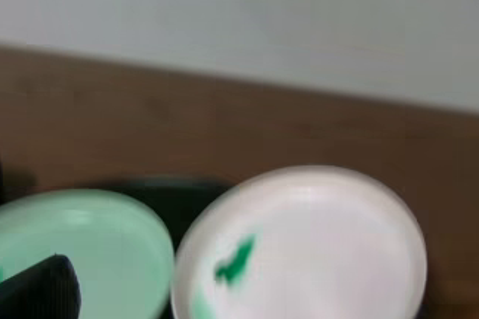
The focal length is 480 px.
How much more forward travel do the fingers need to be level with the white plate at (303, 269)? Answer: I'd say 21.6 centimeters.
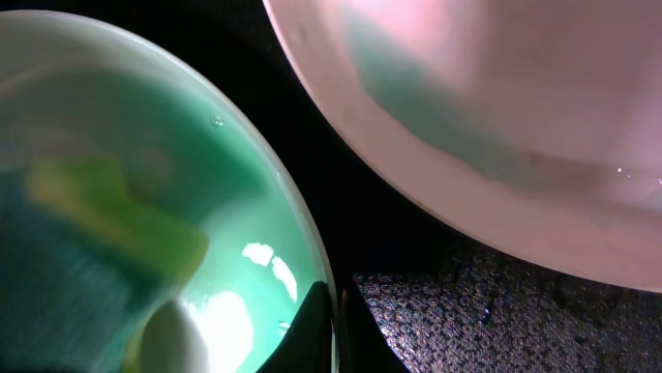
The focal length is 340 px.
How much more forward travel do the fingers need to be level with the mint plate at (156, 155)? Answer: I'd say 3.2 centimeters.
